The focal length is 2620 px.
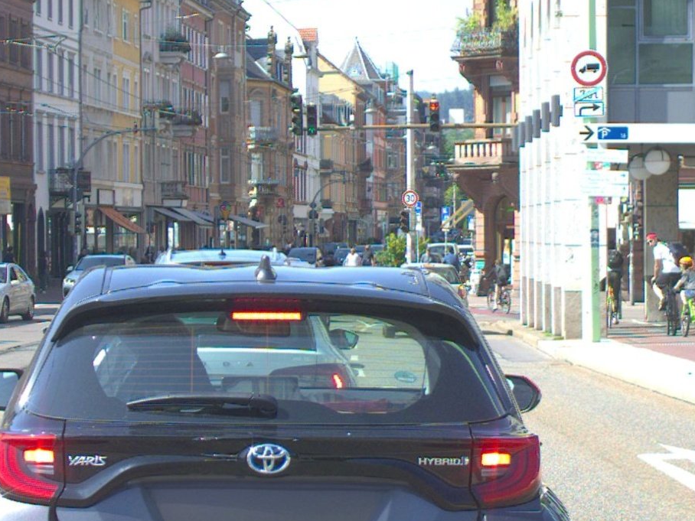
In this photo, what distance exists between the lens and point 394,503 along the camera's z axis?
22.0 feet

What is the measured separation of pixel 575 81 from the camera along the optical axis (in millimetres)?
51567

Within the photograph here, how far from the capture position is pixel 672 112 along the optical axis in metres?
46.1

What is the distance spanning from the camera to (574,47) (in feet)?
169

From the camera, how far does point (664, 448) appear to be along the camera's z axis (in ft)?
69.7

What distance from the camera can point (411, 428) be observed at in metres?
6.61

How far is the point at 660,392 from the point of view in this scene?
97.4 feet

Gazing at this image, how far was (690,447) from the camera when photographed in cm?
2142

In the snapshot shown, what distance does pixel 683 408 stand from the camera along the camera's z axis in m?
26.5
